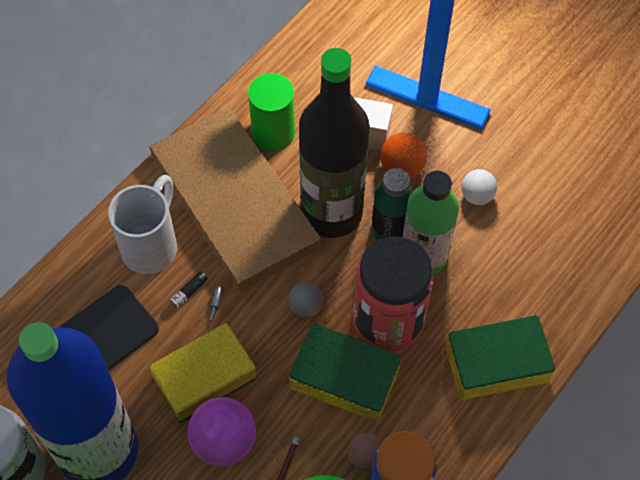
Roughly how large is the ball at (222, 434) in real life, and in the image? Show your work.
Physical size ≈ 6.9 cm
Opposite edges: (222, 398), (222, 465)
Size in the image = 465 − 398 = 67 px
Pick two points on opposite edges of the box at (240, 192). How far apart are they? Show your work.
Physical size ≈ 11.4 cm
Opposite edges: (195, 222), (273, 172)
Size in the image = √((273 − 195)² + (222 − 172)²) = 93 px
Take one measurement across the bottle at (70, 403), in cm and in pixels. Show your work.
Physical size ≈ 8.5 cm
Opposite edges: (28, 422), (114, 385)
Size in the image = √((114 − 28)² + (422 − 385)²) = 94 px
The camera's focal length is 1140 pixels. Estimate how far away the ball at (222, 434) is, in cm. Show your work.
Distance from the camera = focal length × physical size ÷ size in the image = 1140 × 6.9 ÷ 67 = 117.4 cm
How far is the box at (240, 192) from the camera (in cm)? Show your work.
Distance from the camera = focal length × physical size ÷ size in the image = 1140 × 11.4 ÷ 93 = 139.7 cm
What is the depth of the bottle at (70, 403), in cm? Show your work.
Distance from the camera = focal length × physical size ÷ size in the image = 1140 × 8.5 ÷ 94 = 103.1 cm
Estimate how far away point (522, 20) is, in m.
1.521
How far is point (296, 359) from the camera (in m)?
1.252
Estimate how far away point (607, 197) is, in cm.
139.5
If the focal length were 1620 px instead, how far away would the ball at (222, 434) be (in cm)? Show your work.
Distance from the camera = focal length × physical size ÷ size in the image = 1620 × 6.9 ÷ 67 = 166.8 cm
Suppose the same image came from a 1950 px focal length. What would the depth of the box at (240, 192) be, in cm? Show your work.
Distance from the camera = focal length × physical size ÷ size in the image = 1950 × 11.4 ÷ 93 = 239.0 cm
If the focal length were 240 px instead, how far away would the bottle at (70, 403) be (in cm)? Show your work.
Distance from the camera = focal length × physical size ÷ size in the image = 240 × 8.5 ÷ 94 = 21.7 cm
